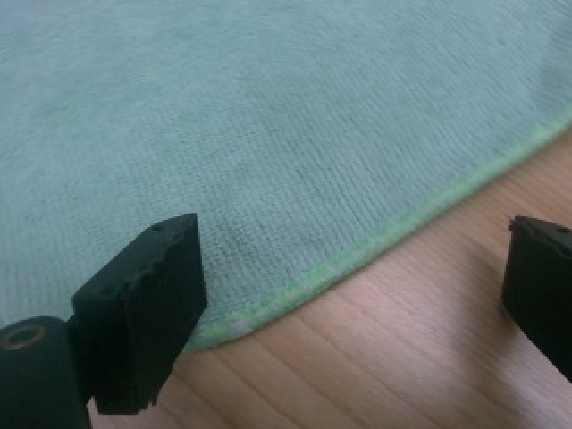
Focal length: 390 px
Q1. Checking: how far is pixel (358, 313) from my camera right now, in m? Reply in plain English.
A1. The distance between the lens and pixel (358, 313) is 0.100m.

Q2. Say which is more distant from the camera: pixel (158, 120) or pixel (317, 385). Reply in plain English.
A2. Out of pixel (158, 120) and pixel (317, 385), the one further from the camera is pixel (158, 120).

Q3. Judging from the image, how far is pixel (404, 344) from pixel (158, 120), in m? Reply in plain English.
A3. Measured in 3D, the distance from pixel (404, 344) to pixel (158, 120) is 0.092m.

